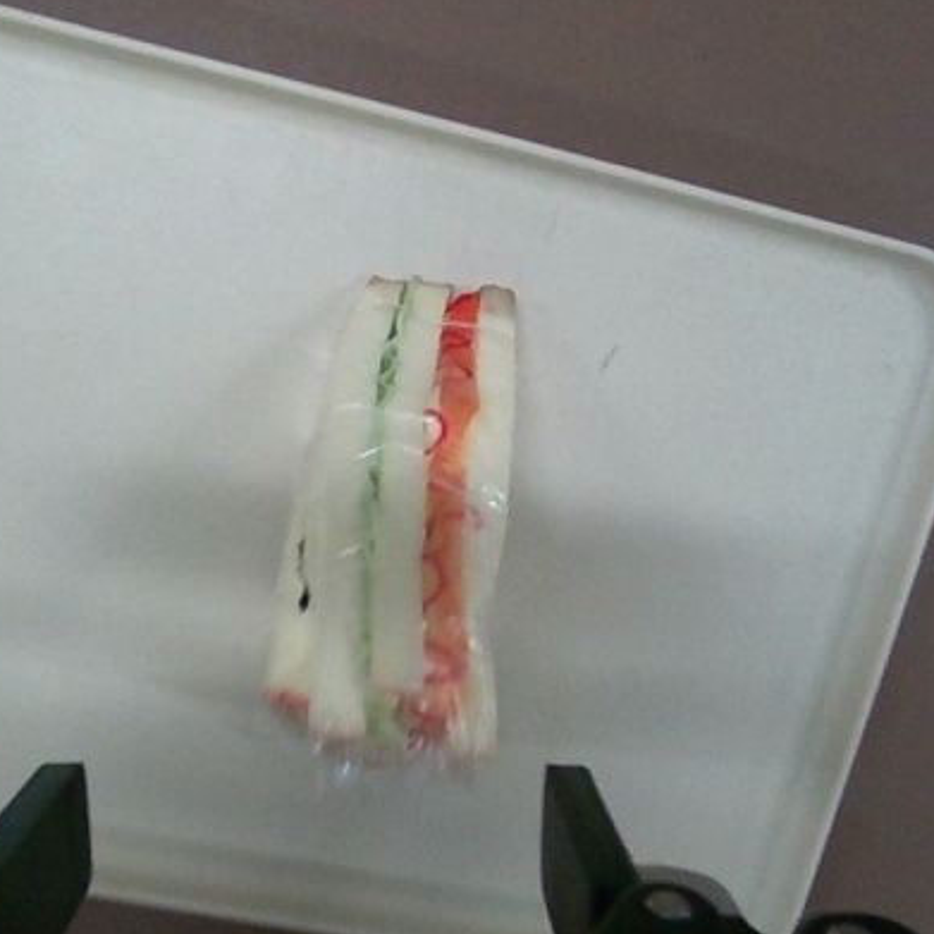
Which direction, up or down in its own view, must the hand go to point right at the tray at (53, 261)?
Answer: up
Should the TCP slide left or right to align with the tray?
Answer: left
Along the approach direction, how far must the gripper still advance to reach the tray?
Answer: about 13.4 centimeters
